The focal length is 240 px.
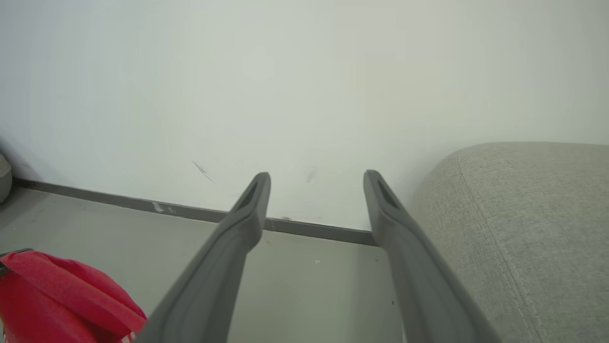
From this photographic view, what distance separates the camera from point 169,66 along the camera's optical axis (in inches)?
16.32

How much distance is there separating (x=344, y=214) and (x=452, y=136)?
0.871 feet

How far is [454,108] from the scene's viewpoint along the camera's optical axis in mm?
339

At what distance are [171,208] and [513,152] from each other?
29.68 inches

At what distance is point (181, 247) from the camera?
1.962 feet

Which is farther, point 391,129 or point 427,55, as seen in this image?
point 391,129

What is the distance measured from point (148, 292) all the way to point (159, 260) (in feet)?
0.259

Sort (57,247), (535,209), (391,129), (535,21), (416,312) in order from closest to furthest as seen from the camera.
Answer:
(416,312) < (535,209) < (535,21) < (391,129) < (57,247)

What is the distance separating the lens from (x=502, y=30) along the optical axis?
27.2 cm

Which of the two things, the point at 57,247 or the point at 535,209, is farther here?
the point at 57,247

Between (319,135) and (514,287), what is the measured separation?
0.323 metres

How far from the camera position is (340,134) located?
0.412 metres

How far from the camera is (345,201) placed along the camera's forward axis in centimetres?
50.6

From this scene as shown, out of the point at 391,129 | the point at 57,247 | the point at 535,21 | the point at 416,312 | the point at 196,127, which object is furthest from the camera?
the point at 57,247

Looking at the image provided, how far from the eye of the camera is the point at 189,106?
45.5 centimetres

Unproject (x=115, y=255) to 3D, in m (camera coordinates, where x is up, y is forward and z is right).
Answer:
(-0.221, 0.587, -0.481)

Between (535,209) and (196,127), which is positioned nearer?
(535,209)

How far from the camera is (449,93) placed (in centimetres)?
32.8

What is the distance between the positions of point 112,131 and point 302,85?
486mm

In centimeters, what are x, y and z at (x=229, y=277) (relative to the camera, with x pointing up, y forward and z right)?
(-3.2, 7.0, -2.2)

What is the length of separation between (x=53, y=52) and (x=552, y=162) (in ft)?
2.719

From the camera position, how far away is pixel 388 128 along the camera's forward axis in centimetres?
38.3

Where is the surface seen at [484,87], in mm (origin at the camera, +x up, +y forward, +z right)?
(108, 314, 241)
